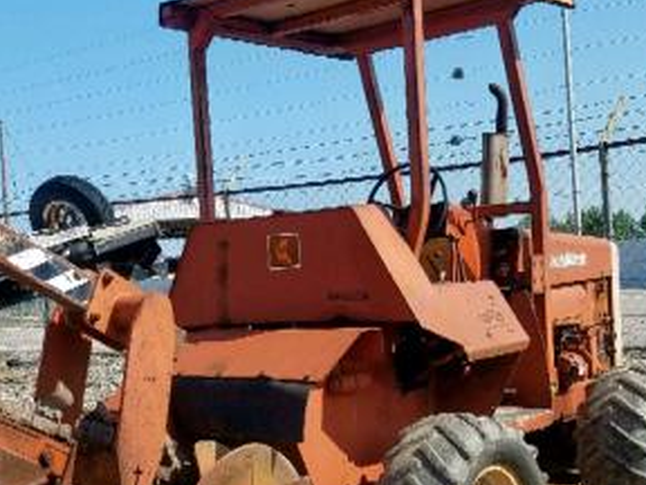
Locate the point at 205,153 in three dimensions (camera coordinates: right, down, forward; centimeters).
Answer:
(-60, -45, 573)

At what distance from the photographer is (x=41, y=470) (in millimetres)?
3604

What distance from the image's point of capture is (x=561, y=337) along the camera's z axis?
6266 mm

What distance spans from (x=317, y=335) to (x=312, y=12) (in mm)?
2130

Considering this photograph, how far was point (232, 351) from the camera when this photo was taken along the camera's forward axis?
461 centimetres

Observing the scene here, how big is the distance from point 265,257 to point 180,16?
146cm

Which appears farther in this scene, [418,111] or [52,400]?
[418,111]

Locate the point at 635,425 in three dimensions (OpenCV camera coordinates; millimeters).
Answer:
(1483, 875, 5520)

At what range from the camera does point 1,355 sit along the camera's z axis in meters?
16.1

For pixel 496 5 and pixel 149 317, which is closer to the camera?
pixel 149 317

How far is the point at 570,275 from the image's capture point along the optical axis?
6.22 m

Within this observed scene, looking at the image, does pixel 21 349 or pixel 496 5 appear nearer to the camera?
pixel 496 5

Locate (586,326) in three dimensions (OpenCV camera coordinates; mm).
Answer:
(1460, 474, 6462)

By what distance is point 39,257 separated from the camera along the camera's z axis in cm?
355

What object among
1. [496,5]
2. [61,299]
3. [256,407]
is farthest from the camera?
[496,5]

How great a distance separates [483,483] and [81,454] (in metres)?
1.61

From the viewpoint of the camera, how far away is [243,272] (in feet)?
16.6

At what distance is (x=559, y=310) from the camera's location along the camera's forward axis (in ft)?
20.1

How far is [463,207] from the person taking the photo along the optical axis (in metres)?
5.67

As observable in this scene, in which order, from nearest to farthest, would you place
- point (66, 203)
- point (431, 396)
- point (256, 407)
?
point (256, 407) → point (431, 396) → point (66, 203)

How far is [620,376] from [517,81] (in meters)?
1.59

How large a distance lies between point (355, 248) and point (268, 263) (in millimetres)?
485

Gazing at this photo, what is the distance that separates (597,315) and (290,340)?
267cm
